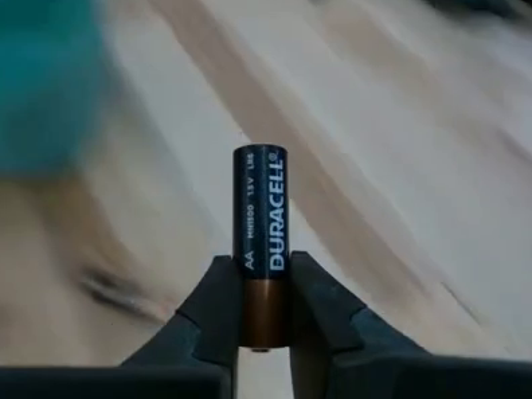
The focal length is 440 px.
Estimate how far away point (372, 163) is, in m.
0.25
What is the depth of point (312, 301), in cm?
7.8
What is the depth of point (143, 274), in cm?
22.5
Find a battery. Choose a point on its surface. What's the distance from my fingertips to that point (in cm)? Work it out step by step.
Where the fingertips would meet: pixel (247, 278), depth ≈ 10.9 cm
Battery: pixel (259, 216), depth ≈ 9.9 cm
Ahead = object depth − fingertip depth = 9.9 − 10.9 = -1.0 cm
Right of the fingertips ≈ 0.2 cm
Down from the fingertips ≈ -1.6 cm
Total distance = √(ahead² + right² + down²) = √((-1.0)² + 0.2² + (-1.6)²) = 1.9 cm
